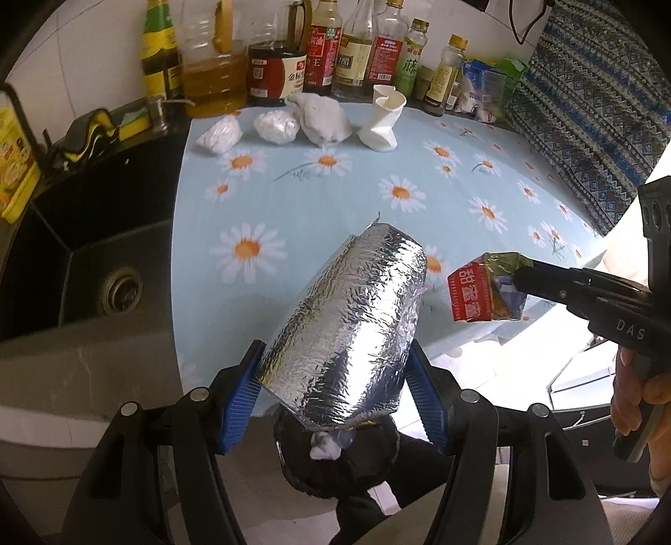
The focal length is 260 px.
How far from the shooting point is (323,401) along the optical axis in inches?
3.03

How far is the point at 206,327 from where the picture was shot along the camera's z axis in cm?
18.2

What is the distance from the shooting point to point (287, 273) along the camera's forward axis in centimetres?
21.6

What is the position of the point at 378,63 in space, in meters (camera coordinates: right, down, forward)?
(0.081, -0.423, 0.368)

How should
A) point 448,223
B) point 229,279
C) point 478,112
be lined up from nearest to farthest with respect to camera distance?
1. point 229,279
2. point 448,223
3. point 478,112

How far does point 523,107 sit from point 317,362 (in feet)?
3.020

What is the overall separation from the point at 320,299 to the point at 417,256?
0.047m

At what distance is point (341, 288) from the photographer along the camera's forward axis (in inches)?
3.66

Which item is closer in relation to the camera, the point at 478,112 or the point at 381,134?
the point at 381,134

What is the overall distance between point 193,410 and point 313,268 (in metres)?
0.168

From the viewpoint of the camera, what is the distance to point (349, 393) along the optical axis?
0.262 feet

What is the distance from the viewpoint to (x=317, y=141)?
29.9 centimetres

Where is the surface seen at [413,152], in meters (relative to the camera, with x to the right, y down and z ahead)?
(0.115, -0.192, 0.343)

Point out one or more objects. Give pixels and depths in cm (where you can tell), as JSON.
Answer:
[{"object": "blue daisy cloth", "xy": [378, 189], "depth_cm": 28.5}, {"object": "dark sink", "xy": [84, 268]}, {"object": "silver foil bag", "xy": [352, 319], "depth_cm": 8.7}, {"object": "patterned fabric", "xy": [587, 105]}, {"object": "crumpled white paper cup", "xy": [384, 122], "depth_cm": 27.3}]

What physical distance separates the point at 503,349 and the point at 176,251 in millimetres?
1442

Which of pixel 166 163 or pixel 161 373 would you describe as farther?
pixel 166 163

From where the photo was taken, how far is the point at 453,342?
212 millimetres

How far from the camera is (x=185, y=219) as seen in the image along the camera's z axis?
0.226 m
